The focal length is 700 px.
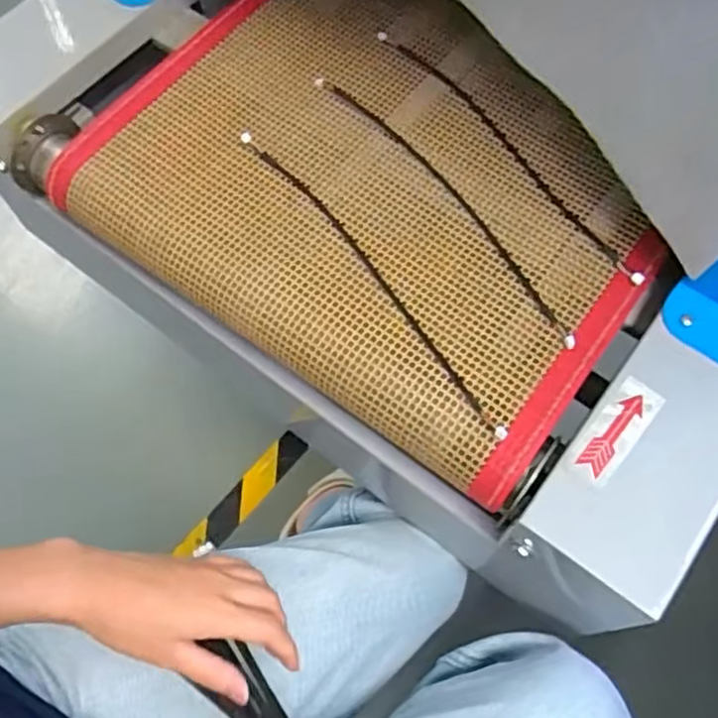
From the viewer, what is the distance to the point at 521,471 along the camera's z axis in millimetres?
405

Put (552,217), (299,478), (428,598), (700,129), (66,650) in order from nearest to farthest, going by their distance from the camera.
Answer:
(700,129), (66,650), (552,217), (428,598), (299,478)

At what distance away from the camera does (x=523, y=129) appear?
1.716 feet

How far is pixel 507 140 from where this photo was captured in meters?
0.513

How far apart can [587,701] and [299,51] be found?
49.8cm

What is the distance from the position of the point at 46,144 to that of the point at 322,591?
0.386m

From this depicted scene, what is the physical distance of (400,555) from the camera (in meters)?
0.531

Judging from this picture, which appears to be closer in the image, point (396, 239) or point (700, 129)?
point (700, 129)

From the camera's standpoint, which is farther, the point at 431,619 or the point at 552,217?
the point at 431,619

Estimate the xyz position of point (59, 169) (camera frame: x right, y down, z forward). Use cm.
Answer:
(-21.3, -13.6, 49.7)

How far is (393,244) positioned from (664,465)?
218 millimetres

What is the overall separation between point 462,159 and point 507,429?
21.1 centimetres

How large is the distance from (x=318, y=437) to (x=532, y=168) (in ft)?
1.926

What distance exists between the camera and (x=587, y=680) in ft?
1.430

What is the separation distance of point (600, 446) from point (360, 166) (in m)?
0.251

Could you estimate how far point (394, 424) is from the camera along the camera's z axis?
434 mm

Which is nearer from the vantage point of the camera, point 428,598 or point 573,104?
point 573,104

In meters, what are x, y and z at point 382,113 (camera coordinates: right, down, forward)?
(0.017, -0.183, 0.518)

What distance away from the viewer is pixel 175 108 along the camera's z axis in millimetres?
514

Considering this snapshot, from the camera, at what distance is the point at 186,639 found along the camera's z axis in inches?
15.52

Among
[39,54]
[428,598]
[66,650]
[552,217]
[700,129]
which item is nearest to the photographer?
[700,129]

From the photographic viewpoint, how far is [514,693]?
434mm

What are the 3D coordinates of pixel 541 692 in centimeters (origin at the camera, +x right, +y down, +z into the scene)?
(11.3, 20.6, 42.9)
